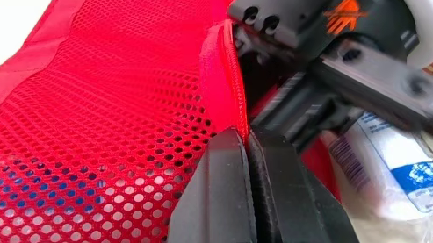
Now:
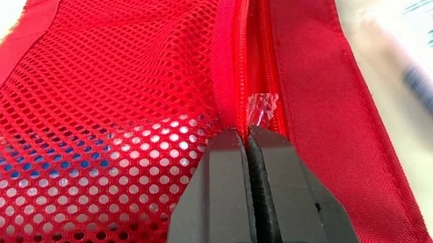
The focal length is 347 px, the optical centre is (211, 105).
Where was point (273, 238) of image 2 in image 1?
on the gripper
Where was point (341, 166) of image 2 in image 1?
hidden
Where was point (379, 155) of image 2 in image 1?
hidden
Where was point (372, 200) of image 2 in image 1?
out of view
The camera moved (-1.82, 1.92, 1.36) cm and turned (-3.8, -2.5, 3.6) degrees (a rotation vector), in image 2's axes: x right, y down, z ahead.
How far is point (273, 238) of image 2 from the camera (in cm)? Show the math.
Match in image 1: it moves with the camera, so can't triangulate
Estimated depth: about 5.9 cm
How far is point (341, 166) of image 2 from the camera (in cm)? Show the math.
Match in image 1: hidden, so can't triangulate
Estimated depth: about 11.2 cm
